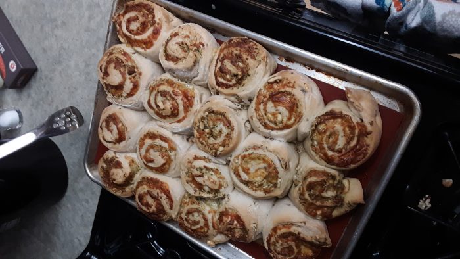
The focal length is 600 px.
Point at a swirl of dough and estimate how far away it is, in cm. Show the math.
Position in the image: (345, 131)
Opposite edges: (317, 162), (374, 98)
Span in pixels = √((374 − 317)² + (162 − 98)²) = 86 px
Actual span ≈ 12.0 cm
Depth = focal length × actual span ÷ span in pixels = 600 × 12.0 ÷ 86 = 83.7 cm
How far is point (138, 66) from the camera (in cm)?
100.6
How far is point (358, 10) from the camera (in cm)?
88.7
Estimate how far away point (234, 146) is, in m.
0.922
